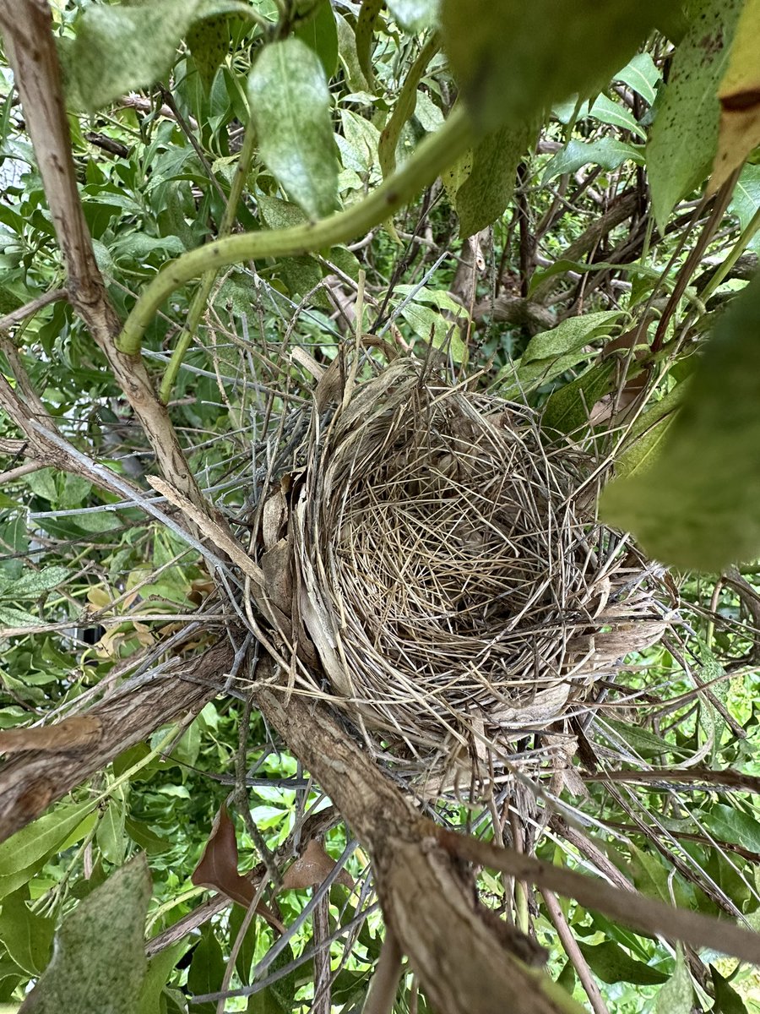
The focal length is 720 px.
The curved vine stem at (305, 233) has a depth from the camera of 18.2 cm.
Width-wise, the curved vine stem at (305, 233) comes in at 0.6 cm.
